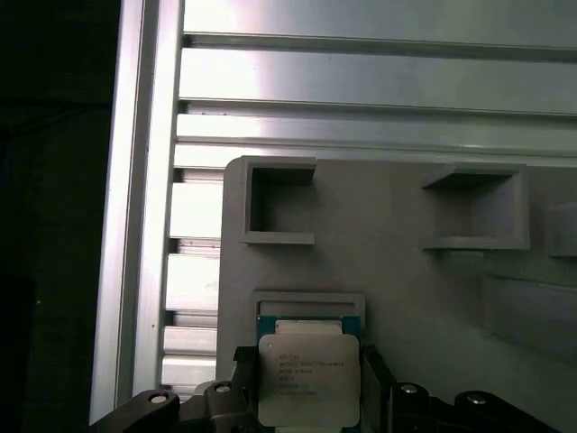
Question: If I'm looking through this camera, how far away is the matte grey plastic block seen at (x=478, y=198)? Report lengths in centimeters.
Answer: Roughly 18.6 cm.

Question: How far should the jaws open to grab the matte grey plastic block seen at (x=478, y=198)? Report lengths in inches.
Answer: 1.9 in wide.

